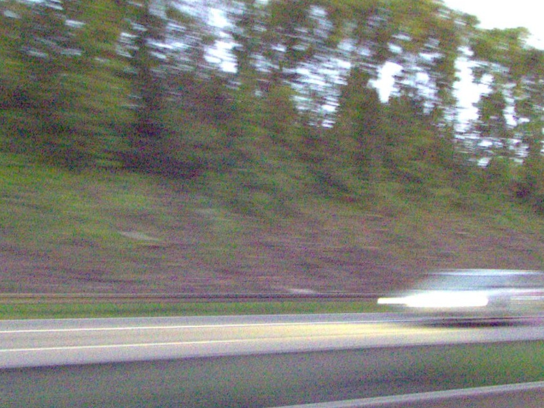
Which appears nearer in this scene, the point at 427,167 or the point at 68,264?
the point at 68,264

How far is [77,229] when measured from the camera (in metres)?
36.9

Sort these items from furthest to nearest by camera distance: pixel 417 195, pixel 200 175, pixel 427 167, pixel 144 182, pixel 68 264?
1. pixel 427 167
2. pixel 417 195
3. pixel 200 175
4. pixel 144 182
5. pixel 68 264

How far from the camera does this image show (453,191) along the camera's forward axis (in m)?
69.0

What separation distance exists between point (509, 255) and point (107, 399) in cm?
5495

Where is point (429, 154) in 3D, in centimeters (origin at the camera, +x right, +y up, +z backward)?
(1725, 505, -7288)

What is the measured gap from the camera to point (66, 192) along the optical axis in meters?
42.1

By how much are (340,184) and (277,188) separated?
309 inches

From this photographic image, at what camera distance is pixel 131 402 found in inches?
174

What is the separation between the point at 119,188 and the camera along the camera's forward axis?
46.5 m

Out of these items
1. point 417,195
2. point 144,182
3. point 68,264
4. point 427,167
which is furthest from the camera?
point 427,167

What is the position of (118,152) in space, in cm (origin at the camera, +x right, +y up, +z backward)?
(-1263, 405, -5310)

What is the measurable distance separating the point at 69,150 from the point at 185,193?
8815mm

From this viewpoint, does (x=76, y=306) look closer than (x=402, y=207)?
Yes

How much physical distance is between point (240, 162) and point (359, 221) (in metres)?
11.5

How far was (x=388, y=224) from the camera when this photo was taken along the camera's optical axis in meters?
56.1

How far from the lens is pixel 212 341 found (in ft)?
44.6

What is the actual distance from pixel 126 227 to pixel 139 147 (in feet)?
48.3

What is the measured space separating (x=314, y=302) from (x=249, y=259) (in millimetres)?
11019

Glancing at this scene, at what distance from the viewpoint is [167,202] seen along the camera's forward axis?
44772 millimetres

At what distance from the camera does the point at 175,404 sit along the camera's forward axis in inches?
156

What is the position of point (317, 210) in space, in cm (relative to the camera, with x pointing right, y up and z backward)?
(384, -57, -5477)

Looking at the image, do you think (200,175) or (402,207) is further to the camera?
(402,207)
